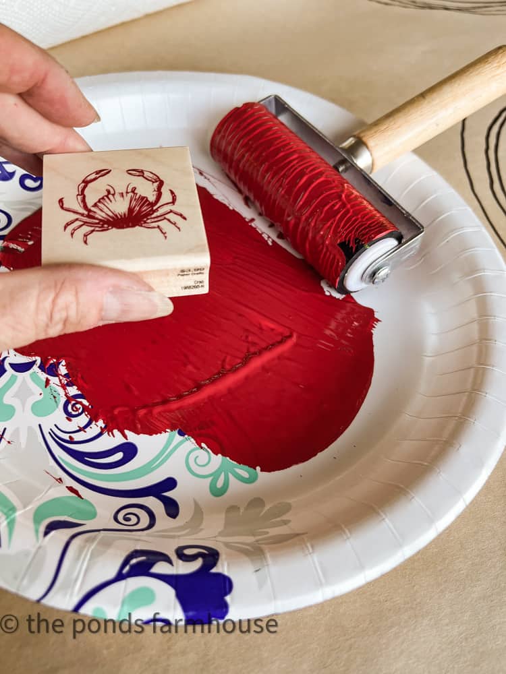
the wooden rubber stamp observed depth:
31.3 centimeters
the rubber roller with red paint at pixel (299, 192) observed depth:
35.7 centimeters
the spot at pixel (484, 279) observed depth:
35.1 centimeters
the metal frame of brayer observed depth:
37.1 centimeters
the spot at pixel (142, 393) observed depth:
33.1 centimeters
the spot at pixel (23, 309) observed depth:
28.4 centimeters
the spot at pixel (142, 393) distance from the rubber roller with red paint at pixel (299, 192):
10.4 centimeters
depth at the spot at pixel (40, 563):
28.0 centimeters
